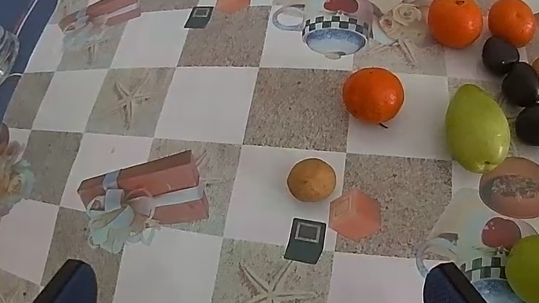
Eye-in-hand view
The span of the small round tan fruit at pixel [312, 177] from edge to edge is 2.6cm.
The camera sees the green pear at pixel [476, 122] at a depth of 19.1cm.
